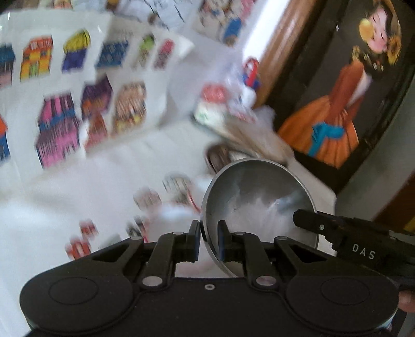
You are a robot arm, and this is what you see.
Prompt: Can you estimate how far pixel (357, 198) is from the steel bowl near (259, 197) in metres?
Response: 1.506 m

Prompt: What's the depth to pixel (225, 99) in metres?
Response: 0.503 m

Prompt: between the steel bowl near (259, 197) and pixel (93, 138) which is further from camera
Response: pixel (93, 138)

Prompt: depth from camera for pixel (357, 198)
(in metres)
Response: 1.188 m

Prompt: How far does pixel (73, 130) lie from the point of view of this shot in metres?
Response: 0.227 m

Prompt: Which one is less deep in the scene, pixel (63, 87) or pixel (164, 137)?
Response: pixel (63, 87)

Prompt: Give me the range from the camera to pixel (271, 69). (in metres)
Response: 0.539 m

